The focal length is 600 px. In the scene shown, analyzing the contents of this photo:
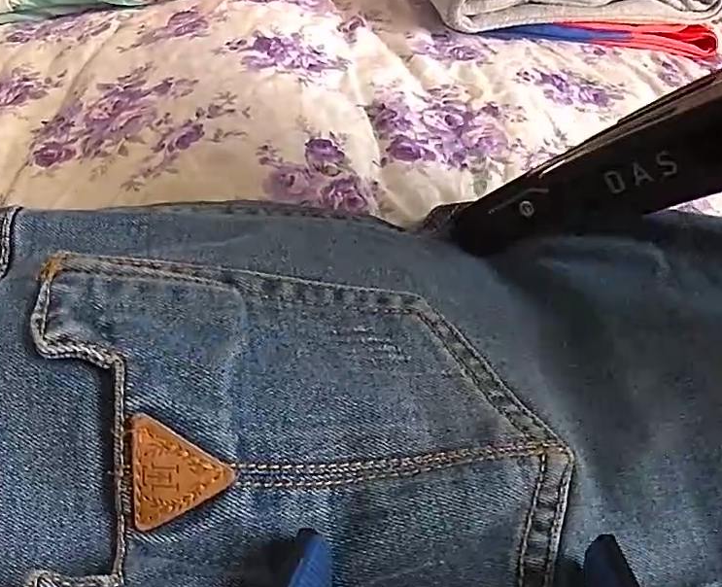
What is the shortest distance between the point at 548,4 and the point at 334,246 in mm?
280

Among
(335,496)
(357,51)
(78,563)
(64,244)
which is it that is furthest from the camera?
(357,51)

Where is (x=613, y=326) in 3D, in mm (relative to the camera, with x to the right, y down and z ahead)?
(74, 8, 166)

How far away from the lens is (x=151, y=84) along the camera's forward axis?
0.256m

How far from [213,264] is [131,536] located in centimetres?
6.9

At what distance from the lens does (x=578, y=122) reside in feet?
0.933

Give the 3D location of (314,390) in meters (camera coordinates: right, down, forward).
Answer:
(-0.010, 0.021, 0.130)

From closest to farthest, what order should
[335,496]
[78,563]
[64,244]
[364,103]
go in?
[78,563] < [335,496] < [64,244] < [364,103]

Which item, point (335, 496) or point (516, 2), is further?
point (516, 2)

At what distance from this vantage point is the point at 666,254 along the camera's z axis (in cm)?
18.5

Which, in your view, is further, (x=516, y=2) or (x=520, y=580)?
(x=516, y=2)

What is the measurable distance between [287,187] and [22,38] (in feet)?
0.834

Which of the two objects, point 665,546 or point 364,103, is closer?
point 665,546

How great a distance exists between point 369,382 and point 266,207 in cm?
7.2

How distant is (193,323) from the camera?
5.11 inches

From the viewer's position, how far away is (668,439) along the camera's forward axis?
13.9cm

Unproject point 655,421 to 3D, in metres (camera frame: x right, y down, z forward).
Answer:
(0.079, 0.033, 0.144)

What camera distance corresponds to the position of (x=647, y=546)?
4.67 inches

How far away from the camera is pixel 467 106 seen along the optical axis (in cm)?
28.1

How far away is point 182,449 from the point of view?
0.111m

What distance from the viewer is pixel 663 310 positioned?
171mm

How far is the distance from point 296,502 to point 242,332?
0.041 m

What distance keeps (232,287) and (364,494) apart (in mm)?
58
